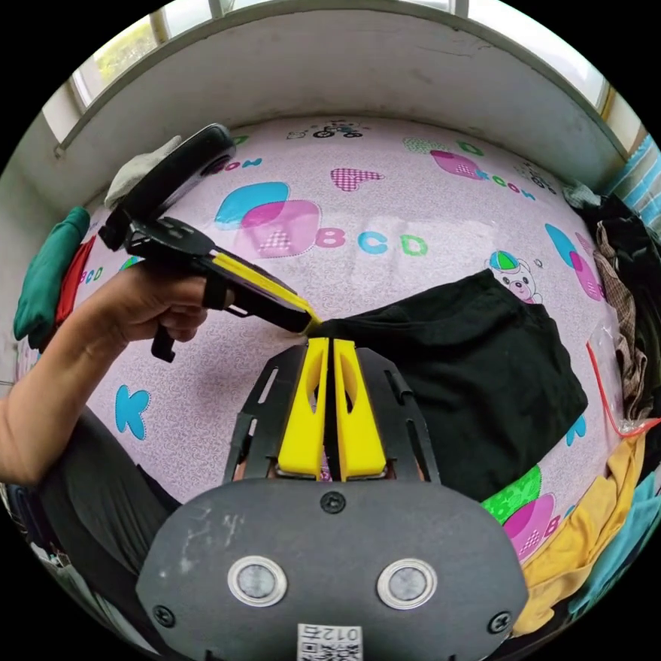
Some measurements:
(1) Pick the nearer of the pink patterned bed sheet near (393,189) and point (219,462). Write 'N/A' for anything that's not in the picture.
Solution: Point (219,462).
